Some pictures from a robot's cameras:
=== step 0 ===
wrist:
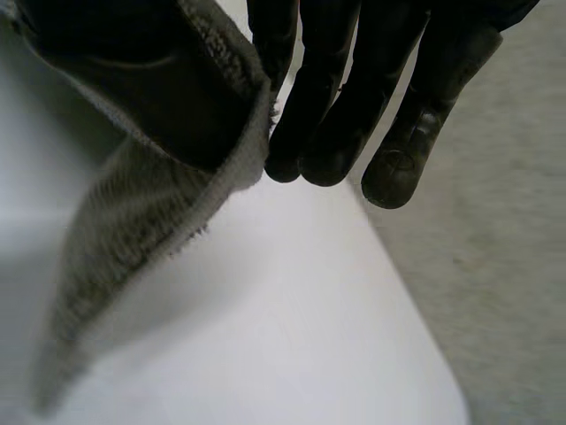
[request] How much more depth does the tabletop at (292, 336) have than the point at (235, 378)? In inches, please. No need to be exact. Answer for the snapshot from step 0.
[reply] 3 inches
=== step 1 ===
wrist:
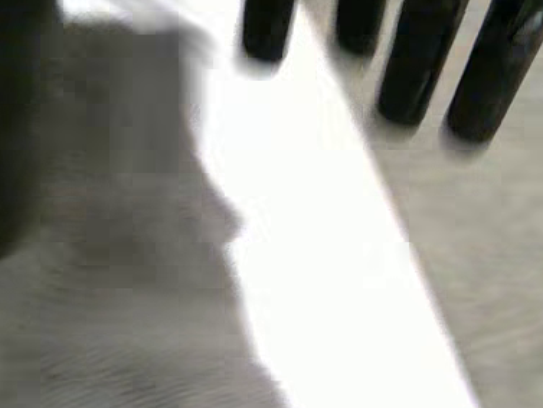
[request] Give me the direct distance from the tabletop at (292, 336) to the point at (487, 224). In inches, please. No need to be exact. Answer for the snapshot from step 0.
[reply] 17 inches
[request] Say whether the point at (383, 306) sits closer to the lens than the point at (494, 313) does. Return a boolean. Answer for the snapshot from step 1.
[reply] true
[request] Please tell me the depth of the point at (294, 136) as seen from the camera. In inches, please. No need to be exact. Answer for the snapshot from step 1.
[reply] 22 inches
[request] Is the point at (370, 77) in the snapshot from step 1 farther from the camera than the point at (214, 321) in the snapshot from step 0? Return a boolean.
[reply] true
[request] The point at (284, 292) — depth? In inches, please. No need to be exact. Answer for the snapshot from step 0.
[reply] 14 inches
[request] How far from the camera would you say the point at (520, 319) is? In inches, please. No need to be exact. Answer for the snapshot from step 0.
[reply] 23 inches
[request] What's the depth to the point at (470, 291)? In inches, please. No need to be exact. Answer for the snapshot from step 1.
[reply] 25 inches
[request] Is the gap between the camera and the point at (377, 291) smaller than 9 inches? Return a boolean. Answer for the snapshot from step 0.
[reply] false
